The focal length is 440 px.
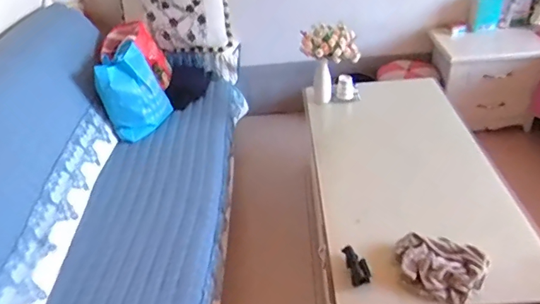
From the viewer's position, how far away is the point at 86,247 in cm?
131.3

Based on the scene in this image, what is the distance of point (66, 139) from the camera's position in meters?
1.447

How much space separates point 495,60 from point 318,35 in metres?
0.633

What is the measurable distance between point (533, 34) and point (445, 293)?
930mm

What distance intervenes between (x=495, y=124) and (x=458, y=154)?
375 millimetres

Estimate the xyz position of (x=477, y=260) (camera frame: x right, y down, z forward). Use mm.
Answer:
(482, 253, 1029)

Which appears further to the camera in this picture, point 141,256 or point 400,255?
point 141,256

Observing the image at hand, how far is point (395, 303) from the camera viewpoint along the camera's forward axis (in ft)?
3.350

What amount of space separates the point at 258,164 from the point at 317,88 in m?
0.487

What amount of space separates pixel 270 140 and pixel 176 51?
1.705ft

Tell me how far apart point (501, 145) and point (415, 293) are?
79.2 centimetres

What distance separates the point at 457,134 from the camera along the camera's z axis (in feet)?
4.465

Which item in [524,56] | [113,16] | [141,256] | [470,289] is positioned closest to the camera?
[470,289]

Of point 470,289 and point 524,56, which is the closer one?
point 470,289

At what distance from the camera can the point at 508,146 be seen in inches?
60.21

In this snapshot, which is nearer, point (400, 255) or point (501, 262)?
point (400, 255)

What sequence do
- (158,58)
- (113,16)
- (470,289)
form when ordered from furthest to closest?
(113,16) > (158,58) > (470,289)

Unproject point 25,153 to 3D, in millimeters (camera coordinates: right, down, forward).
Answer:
(-710, 5, 1288)

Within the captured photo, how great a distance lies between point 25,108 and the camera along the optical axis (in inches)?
52.83

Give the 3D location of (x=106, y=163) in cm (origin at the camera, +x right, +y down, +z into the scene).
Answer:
(-57.9, 3.9, 156.7)

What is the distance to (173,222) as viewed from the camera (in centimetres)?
132.4

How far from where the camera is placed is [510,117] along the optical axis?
5.250 feet

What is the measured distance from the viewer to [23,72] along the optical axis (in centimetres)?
137.4
